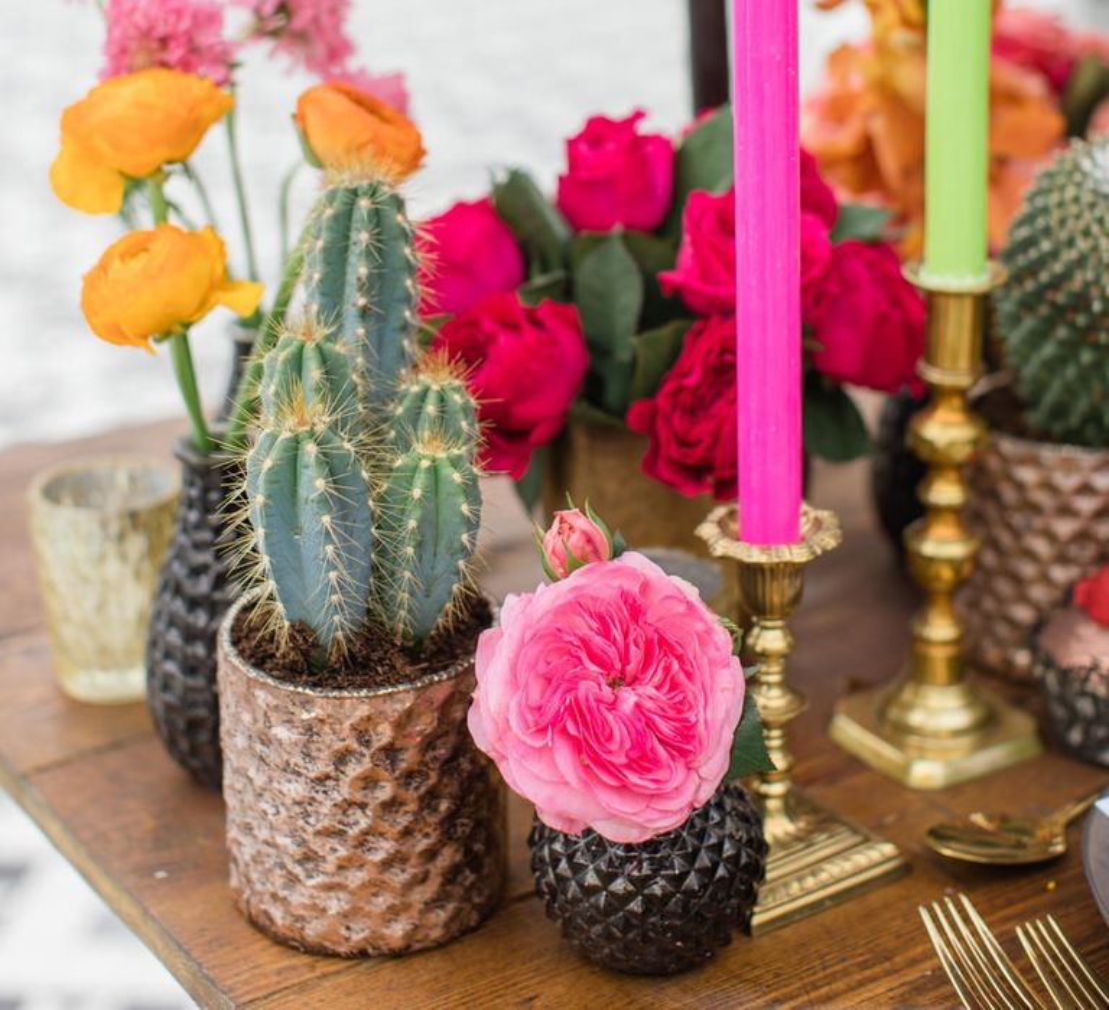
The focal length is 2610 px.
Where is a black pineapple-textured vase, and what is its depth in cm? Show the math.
Position in the image: (192, 621)
Opposite edges: (186, 771), (198, 453)
Apparent size = sqrt((198 - 186)^2 + (771 - 453)^2) = 318 px
Actual size: about 11.2 cm
Depth = focal length * actual size / apparent size = 2610 * 11.2 / 318 = 91.9 cm
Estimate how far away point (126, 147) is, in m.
0.86
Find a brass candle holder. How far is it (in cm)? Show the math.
Position in the image: (939, 560)
Opposite edges: (930, 785), (956, 287)
Apparent size = sqrt((956 - 930)^2 + (785 - 287)^2) = 499 px
Actual size: about 17.8 cm
Depth = focal length * actual size / apparent size = 2610 * 17.8 / 499 = 93.1 cm
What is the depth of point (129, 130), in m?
0.86
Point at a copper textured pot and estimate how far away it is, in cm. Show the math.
Position in the image: (358, 810)
Opposite edges: (220, 631), (474, 925)
Apparent size = sqrt((474 - 220)^2 + (925 - 631)^2) = 389 px
Actual size: about 12.3 cm
Depth = focal length * actual size / apparent size = 2610 * 12.3 / 389 = 82.5 cm
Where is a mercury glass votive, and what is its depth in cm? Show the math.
Position in the image: (100, 569)
Opposite edges: (94, 701), (106, 456)
Apparent size = sqrt((106 - 94)^2 + (701 - 456)^2) = 245 px
Actual size: about 9.4 cm
Depth = focal length * actual size / apparent size = 2610 * 9.4 / 245 = 100.1 cm
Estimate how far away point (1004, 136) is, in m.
1.09
